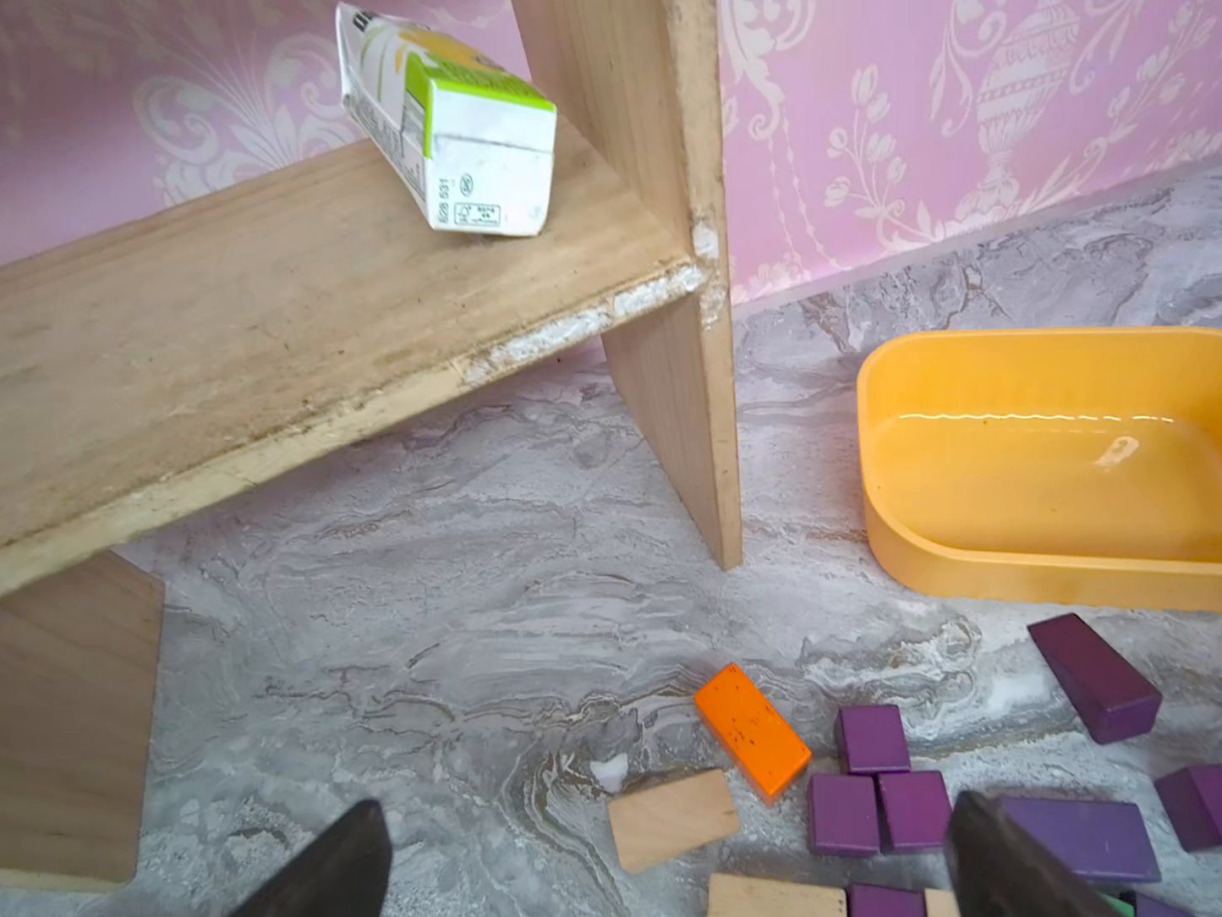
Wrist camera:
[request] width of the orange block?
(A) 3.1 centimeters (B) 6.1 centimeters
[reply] (A) 3.1 centimeters
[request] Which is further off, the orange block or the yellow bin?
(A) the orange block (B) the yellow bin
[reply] (B) the yellow bin
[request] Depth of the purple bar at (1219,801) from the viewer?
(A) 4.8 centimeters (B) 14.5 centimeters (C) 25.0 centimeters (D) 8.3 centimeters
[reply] (C) 25.0 centimeters
